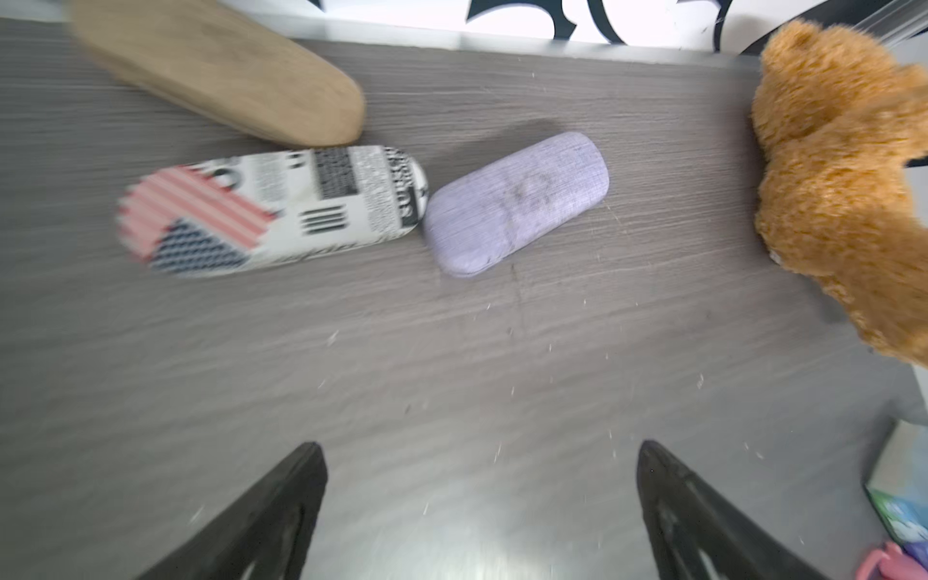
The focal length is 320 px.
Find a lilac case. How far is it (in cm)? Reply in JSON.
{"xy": [494, 210], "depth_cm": 21.8}
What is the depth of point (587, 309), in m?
0.273
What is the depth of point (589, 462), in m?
0.250
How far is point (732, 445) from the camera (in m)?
0.293
